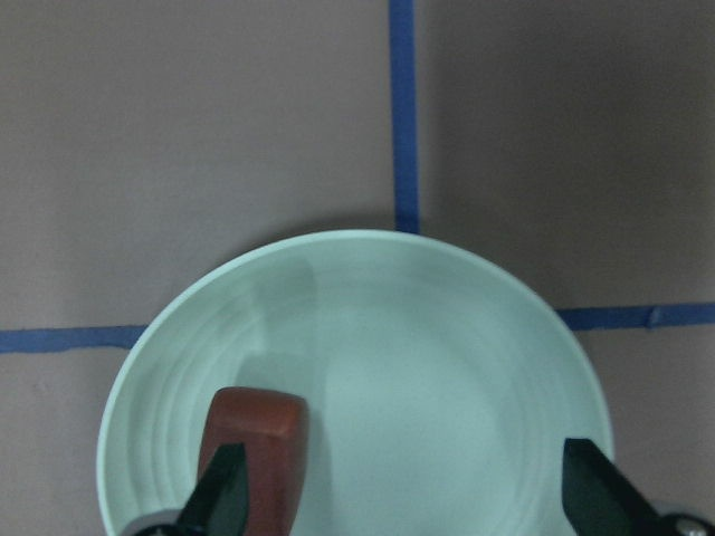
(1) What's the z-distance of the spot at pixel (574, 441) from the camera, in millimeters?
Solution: I'd estimate 140 mm.
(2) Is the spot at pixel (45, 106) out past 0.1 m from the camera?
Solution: Yes.
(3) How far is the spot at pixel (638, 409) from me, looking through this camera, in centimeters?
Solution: The spot at pixel (638, 409) sits about 23.2 cm away.
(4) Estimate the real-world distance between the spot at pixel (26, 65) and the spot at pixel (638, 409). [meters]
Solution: About 0.289 m apart.
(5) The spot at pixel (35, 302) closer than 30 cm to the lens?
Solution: Yes.
